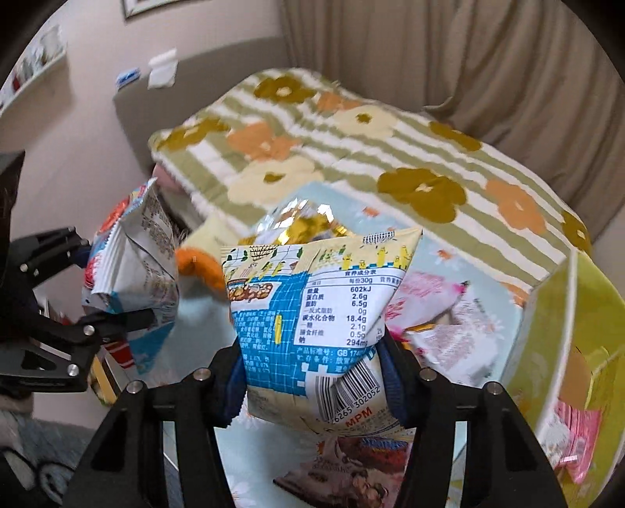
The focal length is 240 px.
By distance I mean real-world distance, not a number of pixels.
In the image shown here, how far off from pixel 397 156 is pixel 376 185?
234mm

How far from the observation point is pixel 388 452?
0.435 feet

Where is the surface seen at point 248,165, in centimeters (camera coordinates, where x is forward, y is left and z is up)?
(70.8, 21.0, 33.2)

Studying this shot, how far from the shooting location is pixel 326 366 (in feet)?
0.26

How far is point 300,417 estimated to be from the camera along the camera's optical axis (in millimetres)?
89

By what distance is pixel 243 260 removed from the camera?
12.6cm

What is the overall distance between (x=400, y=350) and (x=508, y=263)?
0.65 m

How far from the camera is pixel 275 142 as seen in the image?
0.80 metres

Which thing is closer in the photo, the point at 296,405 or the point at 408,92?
the point at 296,405

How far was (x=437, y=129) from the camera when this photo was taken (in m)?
0.85

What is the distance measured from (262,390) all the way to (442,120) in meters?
1.42

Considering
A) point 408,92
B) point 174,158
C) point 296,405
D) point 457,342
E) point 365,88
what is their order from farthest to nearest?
point 365,88 > point 408,92 > point 174,158 > point 457,342 > point 296,405

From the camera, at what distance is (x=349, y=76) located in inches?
45.26

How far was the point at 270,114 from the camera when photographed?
2.777ft

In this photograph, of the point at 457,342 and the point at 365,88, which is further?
the point at 365,88

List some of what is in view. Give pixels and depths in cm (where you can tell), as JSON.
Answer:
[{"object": "gold bag", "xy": [304, 222], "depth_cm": 24.8}, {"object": "yellow-green box", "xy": [566, 332]}, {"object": "brown Sponge bag", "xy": [352, 469], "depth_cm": 12.1}, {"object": "orange bag", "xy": [199, 265], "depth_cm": 23.5}]

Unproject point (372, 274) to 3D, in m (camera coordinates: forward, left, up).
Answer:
(0.088, -0.022, -0.002)

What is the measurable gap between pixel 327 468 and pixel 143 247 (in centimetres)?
18.9
